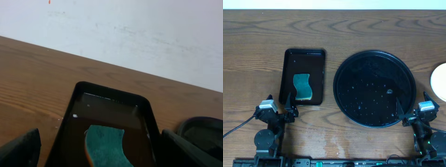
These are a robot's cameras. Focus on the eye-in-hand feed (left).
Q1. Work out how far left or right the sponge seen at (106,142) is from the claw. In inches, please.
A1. From here, 0.5 in right.

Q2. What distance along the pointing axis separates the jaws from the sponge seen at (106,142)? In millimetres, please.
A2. About 116 mm.

